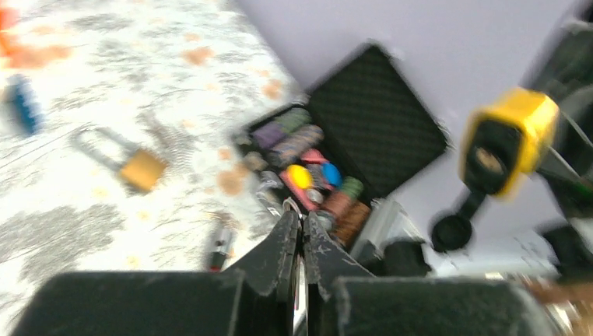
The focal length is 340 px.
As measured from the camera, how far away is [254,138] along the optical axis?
58.9 cm

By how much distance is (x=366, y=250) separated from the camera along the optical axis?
2.200 ft

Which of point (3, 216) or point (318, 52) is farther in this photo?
point (318, 52)

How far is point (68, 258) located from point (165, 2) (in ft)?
1.737

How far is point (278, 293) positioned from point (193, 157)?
503mm

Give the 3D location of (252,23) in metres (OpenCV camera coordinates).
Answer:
(-0.111, -0.366, 0.857)

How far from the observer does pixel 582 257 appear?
48.3 centimetres

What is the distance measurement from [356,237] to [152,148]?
0.399 m

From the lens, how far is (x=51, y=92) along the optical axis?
0.442m

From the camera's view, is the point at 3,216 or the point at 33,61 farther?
the point at 33,61

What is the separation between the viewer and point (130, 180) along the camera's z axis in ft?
1.442

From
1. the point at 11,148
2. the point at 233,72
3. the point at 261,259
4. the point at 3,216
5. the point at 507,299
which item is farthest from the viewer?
the point at 233,72

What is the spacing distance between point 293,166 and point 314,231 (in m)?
0.532

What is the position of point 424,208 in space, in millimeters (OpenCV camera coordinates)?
(336, 107, 866)

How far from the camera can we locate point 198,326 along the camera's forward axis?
0.031 m

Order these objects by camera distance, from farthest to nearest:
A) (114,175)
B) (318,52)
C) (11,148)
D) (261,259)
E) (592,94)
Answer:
(318,52), (114,175), (11,148), (592,94), (261,259)

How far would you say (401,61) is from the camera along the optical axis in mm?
742

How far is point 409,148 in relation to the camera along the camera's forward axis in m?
0.740

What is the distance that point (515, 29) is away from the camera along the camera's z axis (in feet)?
2.039

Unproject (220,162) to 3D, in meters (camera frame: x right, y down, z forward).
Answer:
(-0.128, -0.010, 0.570)

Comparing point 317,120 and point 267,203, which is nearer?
point 267,203

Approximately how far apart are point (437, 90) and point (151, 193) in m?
0.612

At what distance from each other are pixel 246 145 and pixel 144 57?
0.225m
